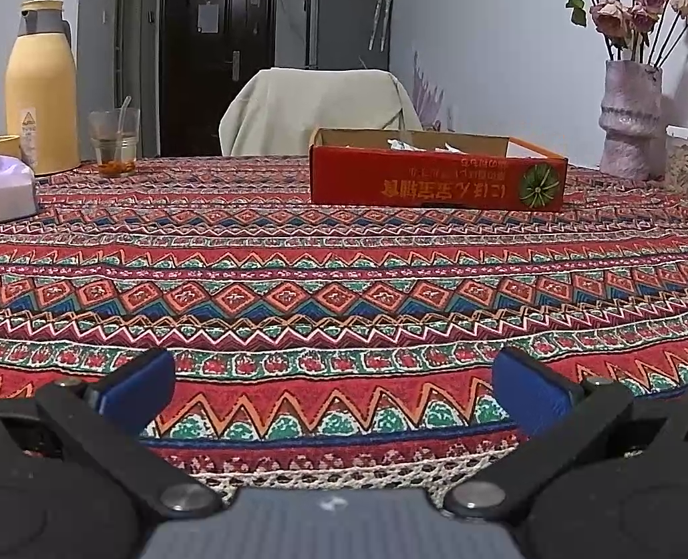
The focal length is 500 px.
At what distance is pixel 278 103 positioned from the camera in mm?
1384

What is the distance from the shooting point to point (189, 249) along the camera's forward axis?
43.0 centimetres

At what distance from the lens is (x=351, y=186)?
22.70 inches

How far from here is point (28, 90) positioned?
65.1 centimetres

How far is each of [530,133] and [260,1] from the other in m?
3.888

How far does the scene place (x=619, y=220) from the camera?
57.1 centimetres

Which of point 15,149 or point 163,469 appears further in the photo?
point 15,149

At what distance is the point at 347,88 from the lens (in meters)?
1.402

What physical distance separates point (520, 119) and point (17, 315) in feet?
5.269

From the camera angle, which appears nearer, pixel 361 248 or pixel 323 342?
pixel 323 342

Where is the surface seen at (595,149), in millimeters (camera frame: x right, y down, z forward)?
(662, -325, 1158)

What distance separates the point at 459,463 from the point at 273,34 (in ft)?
16.401

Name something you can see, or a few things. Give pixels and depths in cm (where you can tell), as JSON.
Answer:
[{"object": "shallow red cardboard box", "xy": [436, 180], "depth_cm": 57.4}, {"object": "yellow thermos", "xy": [39, 90], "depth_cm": 66.0}, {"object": "glass", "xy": [113, 143]}, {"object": "covered chair", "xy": [314, 111], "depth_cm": 139.3}, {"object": "patterned tablecloth", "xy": [312, 278], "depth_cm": 38.0}]

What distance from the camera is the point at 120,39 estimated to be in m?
3.391

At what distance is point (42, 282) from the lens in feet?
1.117

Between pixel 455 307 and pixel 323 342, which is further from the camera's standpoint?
pixel 455 307

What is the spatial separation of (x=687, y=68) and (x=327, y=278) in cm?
90.1

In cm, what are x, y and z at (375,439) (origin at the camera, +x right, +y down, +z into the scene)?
(1.4, 7.1, 21.3)
